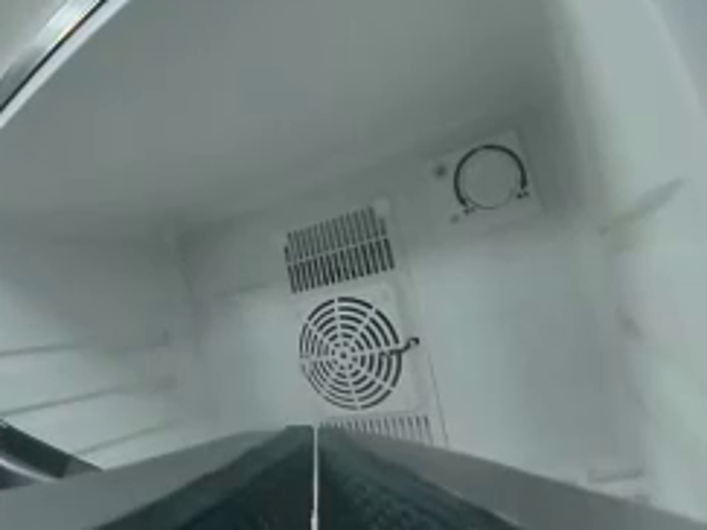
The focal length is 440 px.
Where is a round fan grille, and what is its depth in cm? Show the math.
Pixel: (353, 347)
Edges: (353, 298), (353, 409)
Size in pixels = 409 - 298 = 111 px
Actual size ≈ 7.9 cm
Distance from the camera = focal length × actual size / size in pixels = 440 × 7.9 / 111 = 31.3 cm
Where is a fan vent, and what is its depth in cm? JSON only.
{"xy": [341, 251], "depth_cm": 31.5}
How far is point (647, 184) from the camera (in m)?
0.089
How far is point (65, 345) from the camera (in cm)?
29.4
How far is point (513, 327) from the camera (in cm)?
24.9
